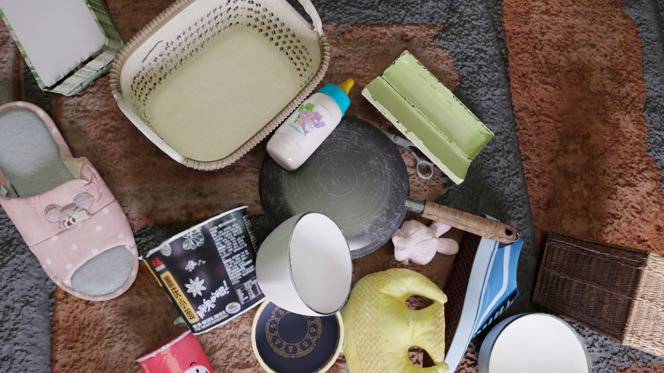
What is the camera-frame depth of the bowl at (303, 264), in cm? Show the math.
Edge pixels: (306, 212), (307, 316)
Actual size across the view ≈ 11.7 cm
Apparent size = √((307 − 306)² + (316 − 212)²) = 104 px
Focal length ≈ 480 px
Distance from the camera = focal length × actual size ÷ apparent size = 480 × 11.7 ÷ 104 = 54.0 cm
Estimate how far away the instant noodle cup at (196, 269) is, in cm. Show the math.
Edge pixels: (142, 260), (247, 207)
Actual size across the view ≈ 13.8 cm
Apparent size = √((247 − 142)² + (260 − 207)²) = 118 px
Distance from the camera = focal length × actual size ÷ apparent size = 480 × 13.8 ÷ 118 = 56.1 cm
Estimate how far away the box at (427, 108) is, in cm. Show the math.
Edge pixels: (383, 71), (474, 158)
Actual size across the view ≈ 18.2 cm
Apparent size = √((474 − 383)² + (158 − 71)²) = 126 px
Distance from the camera = focal length × actual size ÷ apparent size = 480 × 18.2 ÷ 126 = 69.3 cm
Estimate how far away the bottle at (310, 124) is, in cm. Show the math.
Edge pixels: (352, 78), (276, 162)
Actual size across the view ≈ 14.0 cm
Apparent size = √((352 − 276)² + (162 − 78)²) = 113 px
Distance from the camera = focal length × actual size ÷ apparent size = 480 × 14.0 ÷ 113 = 59.5 cm
